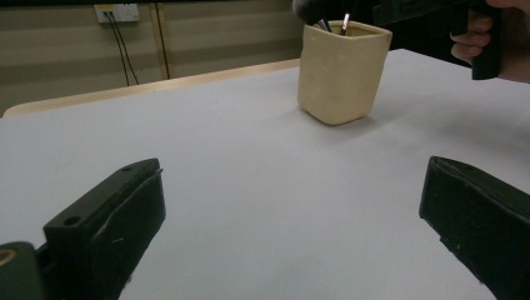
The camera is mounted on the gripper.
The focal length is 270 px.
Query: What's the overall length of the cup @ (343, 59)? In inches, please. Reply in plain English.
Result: Roughly 5.4 in at its longest.
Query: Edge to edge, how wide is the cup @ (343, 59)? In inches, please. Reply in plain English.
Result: I'd say 3.8 in.
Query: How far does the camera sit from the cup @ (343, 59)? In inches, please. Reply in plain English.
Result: Approximately 11.4 in.
